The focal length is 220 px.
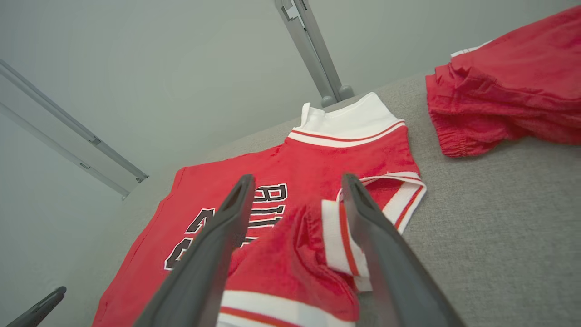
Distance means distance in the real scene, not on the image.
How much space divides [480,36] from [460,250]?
613mm

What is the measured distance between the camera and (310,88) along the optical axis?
2.167ft

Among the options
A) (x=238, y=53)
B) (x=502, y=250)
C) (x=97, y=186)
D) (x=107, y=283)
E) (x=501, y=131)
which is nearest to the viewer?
(x=502, y=250)

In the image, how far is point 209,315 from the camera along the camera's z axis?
0.061m

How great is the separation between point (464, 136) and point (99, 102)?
1.081 meters

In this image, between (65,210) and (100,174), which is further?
(100,174)

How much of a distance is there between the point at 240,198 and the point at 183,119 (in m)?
0.829

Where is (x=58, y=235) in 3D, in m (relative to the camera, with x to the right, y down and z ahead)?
(-0.838, 0.263, 0.764)

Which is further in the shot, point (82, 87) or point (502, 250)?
point (82, 87)

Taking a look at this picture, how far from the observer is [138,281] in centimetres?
28.9

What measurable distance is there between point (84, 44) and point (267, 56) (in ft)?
1.900

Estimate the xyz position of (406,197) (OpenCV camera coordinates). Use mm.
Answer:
(95, 29, 183)

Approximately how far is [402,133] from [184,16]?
632 mm

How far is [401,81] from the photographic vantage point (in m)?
0.321

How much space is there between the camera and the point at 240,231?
86 millimetres

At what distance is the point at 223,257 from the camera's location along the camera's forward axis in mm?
72

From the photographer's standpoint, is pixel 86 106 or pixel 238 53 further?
pixel 86 106

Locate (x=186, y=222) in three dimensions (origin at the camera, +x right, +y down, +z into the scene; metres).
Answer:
(-0.148, 0.086, 0.317)

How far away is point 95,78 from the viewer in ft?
2.427

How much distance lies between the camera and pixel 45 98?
0.814 meters

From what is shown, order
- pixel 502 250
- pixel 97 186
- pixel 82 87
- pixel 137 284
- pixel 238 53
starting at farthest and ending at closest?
pixel 97 186 > pixel 82 87 > pixel 238 53 > pixel 137 284 > pixel 502 250

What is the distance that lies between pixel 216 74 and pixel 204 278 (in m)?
0.708

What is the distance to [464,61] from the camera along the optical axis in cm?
18.9
